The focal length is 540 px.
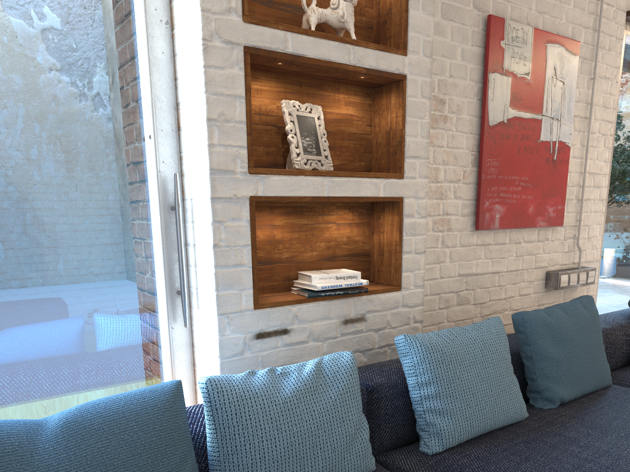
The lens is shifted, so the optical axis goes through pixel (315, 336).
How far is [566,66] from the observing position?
2782 mm

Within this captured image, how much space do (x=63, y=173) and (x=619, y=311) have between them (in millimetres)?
2866

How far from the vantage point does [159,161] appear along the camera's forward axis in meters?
1.74

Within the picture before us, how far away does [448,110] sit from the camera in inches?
94.5

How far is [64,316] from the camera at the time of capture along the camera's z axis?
1720 mm

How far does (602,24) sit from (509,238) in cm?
133

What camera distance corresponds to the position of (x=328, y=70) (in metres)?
1.85

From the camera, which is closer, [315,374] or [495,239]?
[315,374]

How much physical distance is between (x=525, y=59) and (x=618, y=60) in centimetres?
94

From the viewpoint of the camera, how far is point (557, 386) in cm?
217

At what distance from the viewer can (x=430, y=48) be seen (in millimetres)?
2048

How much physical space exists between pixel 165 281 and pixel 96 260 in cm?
22

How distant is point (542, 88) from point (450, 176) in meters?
0.76

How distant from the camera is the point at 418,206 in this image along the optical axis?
7.09ft

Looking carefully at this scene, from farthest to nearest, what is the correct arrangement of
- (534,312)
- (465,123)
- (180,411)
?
(465,123), (534,312), (180,411)

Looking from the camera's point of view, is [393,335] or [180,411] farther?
[393,335]

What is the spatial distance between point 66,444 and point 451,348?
123cm

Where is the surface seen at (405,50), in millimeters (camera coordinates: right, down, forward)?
(335, -1057, 1981)

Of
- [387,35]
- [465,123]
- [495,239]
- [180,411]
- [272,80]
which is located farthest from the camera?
[495,239]

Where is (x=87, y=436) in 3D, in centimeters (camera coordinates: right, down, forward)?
(-51, 23, 120)

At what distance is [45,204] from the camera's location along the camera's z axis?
1632 millimetres

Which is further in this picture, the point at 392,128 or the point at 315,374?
the point at 392,128

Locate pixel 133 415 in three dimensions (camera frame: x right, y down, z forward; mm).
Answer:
(-429, 189, 1269)
